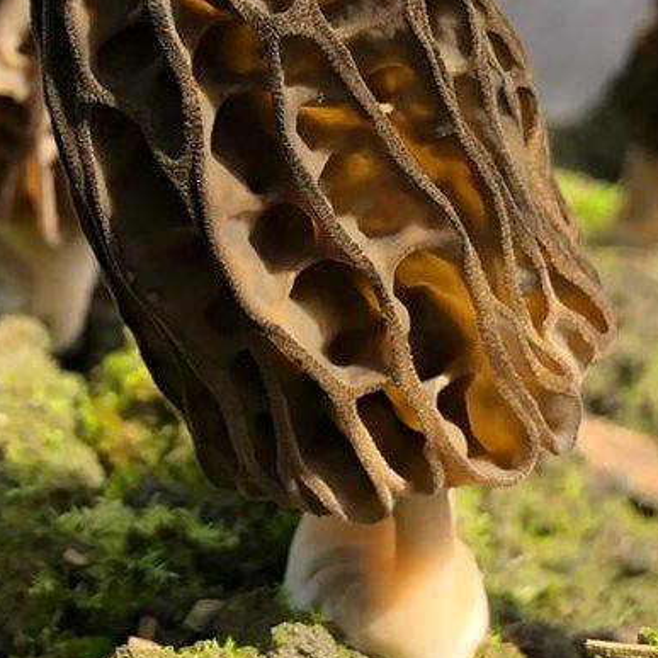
The estimated depth of the white mushroom stem at pixel (395, 587) from the camera is 21.0 centimeters.
The z-distance from the camera to point (157, 517) is 22.9 centimeters.
A string stretched from point (320, 182) to point (247, 179) would measure 0.6 centimeters.
